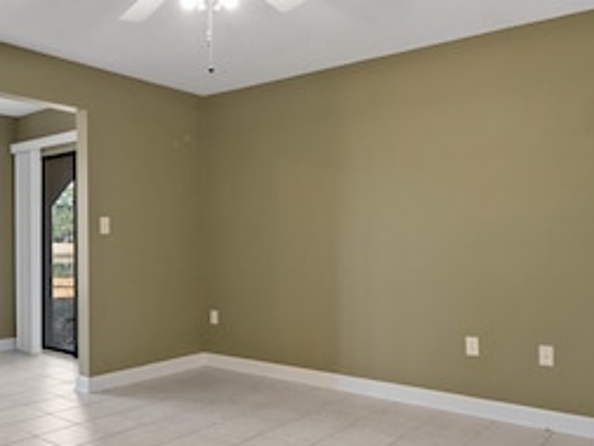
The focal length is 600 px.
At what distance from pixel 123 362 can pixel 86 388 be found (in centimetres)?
42

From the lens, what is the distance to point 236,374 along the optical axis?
5398 mm

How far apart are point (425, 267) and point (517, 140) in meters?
1.05

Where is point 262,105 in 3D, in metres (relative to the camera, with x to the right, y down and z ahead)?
(-0.35, -1.05, 5.40)

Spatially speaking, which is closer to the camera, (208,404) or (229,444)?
(229,444)

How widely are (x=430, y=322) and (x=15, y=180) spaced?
14.8 ft

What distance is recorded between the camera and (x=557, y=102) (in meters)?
4.19

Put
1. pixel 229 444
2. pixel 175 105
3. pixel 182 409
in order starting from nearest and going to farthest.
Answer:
pixel 229 444 → pixel 182 409 → pixel 175 105

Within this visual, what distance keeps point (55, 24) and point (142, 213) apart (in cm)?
191

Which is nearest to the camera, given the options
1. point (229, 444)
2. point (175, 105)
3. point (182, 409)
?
point (229, 444)

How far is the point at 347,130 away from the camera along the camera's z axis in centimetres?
496

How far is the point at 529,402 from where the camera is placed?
14.0 feet

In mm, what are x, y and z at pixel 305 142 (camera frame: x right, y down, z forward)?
(14, -674, 5162)

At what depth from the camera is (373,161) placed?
190 inches

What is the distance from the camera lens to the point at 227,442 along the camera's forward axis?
3.59 meters

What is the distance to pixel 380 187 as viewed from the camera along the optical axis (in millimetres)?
4804

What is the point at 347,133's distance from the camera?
4.96m

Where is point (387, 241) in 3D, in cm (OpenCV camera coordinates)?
(62, 14, 477)

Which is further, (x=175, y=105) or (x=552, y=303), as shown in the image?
(x=175, y=105)

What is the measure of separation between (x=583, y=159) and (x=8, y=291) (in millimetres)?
5427

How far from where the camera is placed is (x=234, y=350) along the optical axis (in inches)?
218

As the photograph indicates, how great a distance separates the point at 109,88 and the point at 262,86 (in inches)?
54.3
